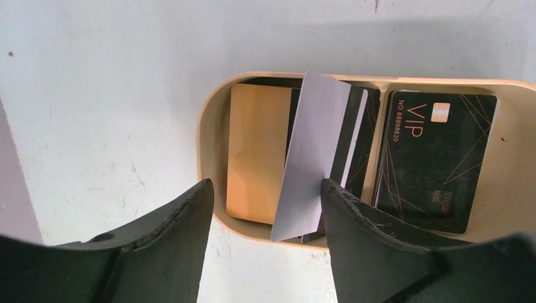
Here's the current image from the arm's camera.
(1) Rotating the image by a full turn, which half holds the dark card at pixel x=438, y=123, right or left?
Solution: right
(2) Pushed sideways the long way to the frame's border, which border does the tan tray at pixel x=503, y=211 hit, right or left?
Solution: left
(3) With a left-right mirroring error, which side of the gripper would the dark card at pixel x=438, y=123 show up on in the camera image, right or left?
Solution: left
